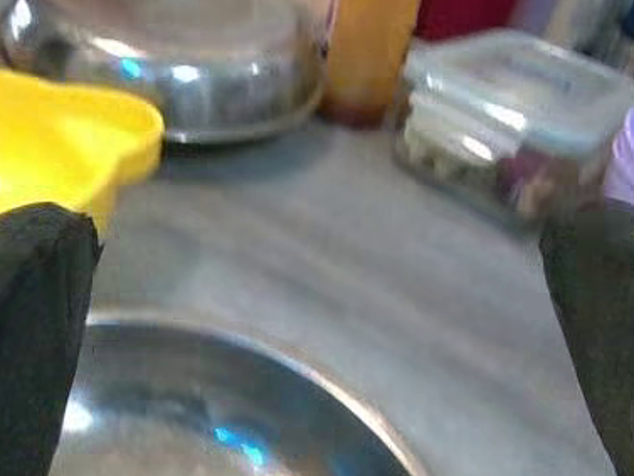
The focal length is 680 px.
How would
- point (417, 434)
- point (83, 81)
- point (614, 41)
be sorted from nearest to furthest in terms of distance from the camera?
point (417, 434)
point (83, 81)
point (614, 41)

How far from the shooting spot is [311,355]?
235 millimetres

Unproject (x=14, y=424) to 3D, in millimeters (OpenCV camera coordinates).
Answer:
(-31, 19, 70)

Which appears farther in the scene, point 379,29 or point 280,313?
point 379,29

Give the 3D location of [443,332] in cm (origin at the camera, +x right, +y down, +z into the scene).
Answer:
(4.8, 3.5, 26.2)

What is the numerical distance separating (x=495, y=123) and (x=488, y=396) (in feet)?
0.442

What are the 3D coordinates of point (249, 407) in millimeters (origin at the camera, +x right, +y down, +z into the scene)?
(-20, 49, 201)

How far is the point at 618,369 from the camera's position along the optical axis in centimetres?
7.9

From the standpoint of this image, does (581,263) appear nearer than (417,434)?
Yes

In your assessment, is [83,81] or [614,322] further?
[83,81]

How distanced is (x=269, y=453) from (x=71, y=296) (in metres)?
0.123

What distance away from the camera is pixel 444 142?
1.142 feet

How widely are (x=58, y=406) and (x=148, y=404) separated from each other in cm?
12.1

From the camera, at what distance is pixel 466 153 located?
34.1 cm

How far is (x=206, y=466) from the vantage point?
19.1 centimetres

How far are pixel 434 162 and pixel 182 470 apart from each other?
0.225m

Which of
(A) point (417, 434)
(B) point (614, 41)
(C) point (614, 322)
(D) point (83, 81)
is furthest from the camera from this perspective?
(B) point (614, 41)

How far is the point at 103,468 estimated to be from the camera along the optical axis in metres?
0.183

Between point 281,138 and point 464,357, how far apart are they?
0.155 metres

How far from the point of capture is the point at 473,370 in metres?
0.249

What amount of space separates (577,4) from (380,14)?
0.242 metres

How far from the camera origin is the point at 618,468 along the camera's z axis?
80 millimetres

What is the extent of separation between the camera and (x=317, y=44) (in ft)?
1.169
